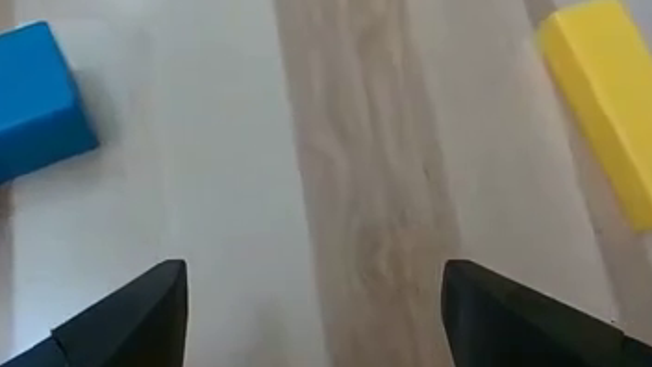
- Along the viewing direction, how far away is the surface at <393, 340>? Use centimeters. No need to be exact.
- 18 cm
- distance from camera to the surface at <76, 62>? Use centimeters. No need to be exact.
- 19 cm
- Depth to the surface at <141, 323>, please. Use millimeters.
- 77 mm
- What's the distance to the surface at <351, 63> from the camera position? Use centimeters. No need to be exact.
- 20 cm
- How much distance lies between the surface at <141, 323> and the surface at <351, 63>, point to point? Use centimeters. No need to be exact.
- 14 cm
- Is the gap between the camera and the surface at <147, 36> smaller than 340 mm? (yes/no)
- yes
